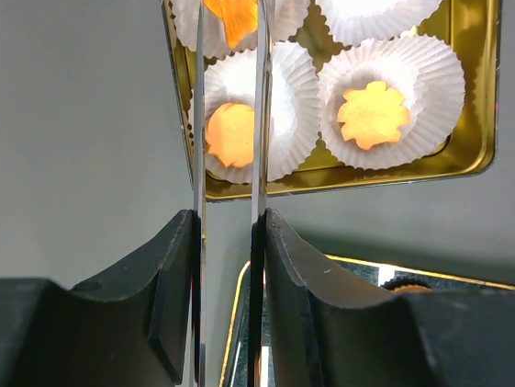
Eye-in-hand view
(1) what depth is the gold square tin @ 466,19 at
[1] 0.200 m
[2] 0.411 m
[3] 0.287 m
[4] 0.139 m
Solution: 1
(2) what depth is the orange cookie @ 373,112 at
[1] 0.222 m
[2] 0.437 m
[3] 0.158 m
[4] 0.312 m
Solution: 1
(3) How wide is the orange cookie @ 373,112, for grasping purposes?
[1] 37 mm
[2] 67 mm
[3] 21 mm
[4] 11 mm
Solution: 1
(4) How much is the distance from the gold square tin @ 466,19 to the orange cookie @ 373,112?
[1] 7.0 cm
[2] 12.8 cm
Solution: 1
